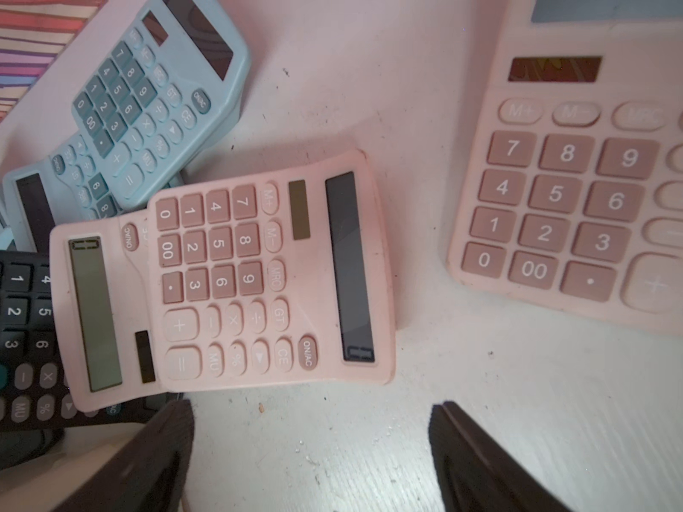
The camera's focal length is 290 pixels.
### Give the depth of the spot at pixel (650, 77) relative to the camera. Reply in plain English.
From the lens, the spot at pixel (650, 77) is about 129 millimetres away.

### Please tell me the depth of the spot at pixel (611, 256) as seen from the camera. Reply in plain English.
The spot at pixel (611, 256) lies at roughly 140 millimetres from the camera.

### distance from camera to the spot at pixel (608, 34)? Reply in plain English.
As far as I can tell, the spot at pixel (608, 34) is 130 millimetres from the camera.

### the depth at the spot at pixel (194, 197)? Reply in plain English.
The spot at pixel (194, 197) appears at a camera distance of 172 millimetres.

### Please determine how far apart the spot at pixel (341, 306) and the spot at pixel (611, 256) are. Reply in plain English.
The direct distance between the spot at pixel (341, 306) and the spot at pixel (611, 256) works out to 126 millimetres.

